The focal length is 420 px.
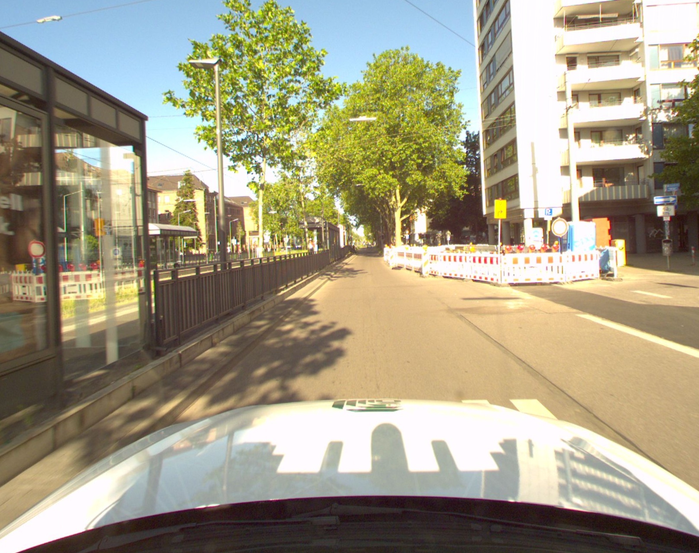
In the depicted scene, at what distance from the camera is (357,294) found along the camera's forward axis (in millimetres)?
12854

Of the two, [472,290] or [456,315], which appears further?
[472,290]

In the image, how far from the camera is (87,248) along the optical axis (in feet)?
184

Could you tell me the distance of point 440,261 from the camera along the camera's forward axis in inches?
727

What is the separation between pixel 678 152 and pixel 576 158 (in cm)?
555

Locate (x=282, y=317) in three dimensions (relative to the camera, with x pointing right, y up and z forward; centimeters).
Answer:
(-135, -79, 866)

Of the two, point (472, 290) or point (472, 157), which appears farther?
point (472, 157)

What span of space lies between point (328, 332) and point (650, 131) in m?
31.6

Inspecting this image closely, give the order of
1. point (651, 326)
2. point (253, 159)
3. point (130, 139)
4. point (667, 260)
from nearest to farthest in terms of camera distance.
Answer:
point (130, 139)
point (651, 326)
point (253, 159)
point (667, 260)

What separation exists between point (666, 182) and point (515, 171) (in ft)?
32.0

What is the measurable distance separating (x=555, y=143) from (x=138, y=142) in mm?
31849

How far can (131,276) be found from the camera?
1623 centimetres

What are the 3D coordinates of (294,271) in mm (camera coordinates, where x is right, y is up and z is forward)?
(-1762, 191, 13836)

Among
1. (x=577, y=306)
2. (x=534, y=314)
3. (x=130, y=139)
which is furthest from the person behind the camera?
(x=577, y=306)

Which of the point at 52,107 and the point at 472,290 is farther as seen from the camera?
the point at 472,290

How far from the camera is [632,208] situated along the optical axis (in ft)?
98.3

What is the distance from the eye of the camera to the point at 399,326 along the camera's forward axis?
7.78 m

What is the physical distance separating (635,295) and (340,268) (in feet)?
54.9

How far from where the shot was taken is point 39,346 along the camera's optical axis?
3.27 meters

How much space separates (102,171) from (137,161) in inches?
28.1

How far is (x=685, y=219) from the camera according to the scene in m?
33.5

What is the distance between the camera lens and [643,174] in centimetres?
2933

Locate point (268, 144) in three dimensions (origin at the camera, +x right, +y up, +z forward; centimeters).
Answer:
(-202, 328, 1040)
